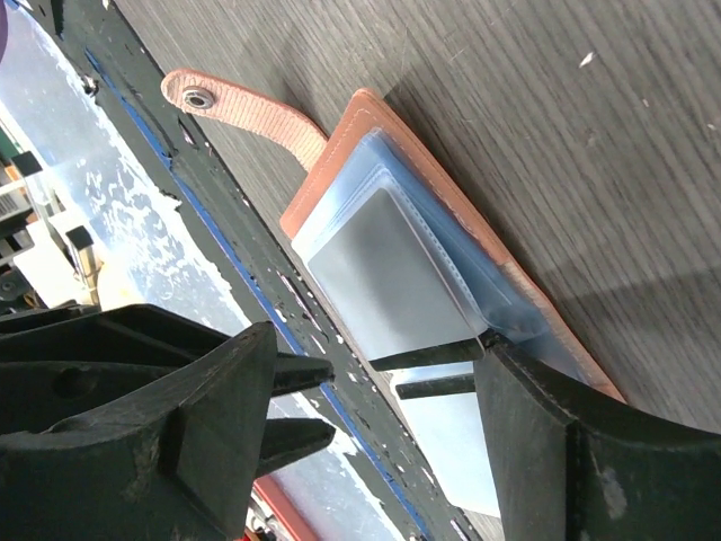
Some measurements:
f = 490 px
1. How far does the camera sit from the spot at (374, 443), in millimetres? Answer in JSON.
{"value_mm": 293}
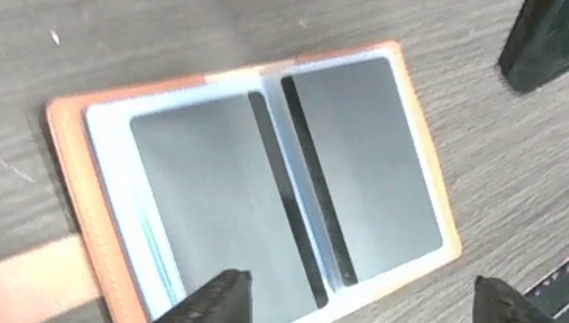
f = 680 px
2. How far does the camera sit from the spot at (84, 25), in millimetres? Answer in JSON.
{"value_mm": 240}
